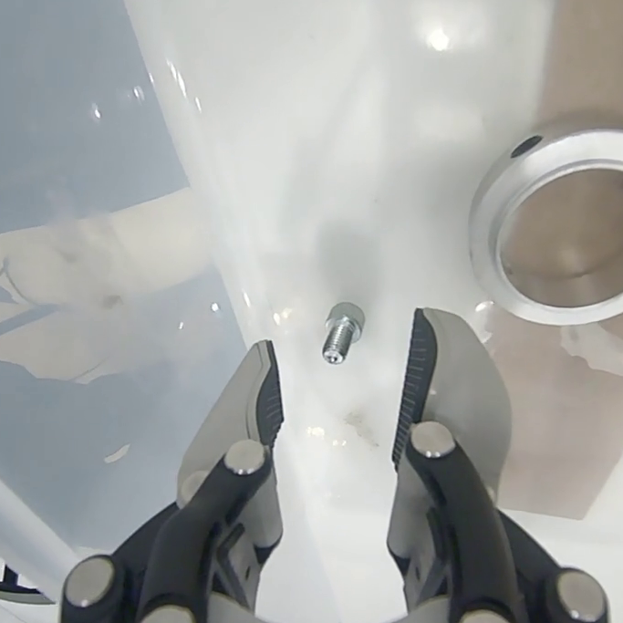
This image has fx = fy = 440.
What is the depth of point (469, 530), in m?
0.072
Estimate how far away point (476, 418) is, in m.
0.093
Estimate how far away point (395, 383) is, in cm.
16.5
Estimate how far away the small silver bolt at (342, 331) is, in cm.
15.1
